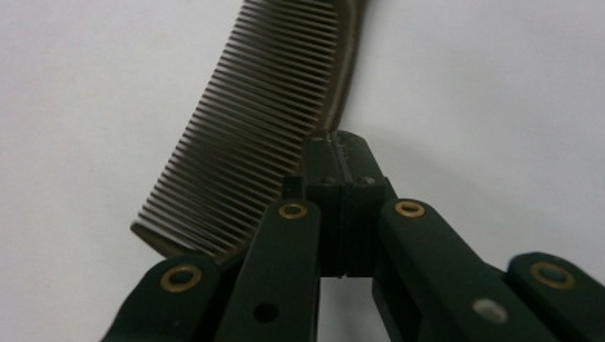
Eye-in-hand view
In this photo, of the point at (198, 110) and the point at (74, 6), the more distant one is the point at (74, 6).
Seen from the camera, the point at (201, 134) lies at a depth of twelve centimetres.
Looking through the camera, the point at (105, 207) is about twelve centimetres away.
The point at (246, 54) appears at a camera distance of thirteen centimetres.
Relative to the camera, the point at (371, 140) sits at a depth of eleven centimetres.
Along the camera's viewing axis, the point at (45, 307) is twelve centimetres out.
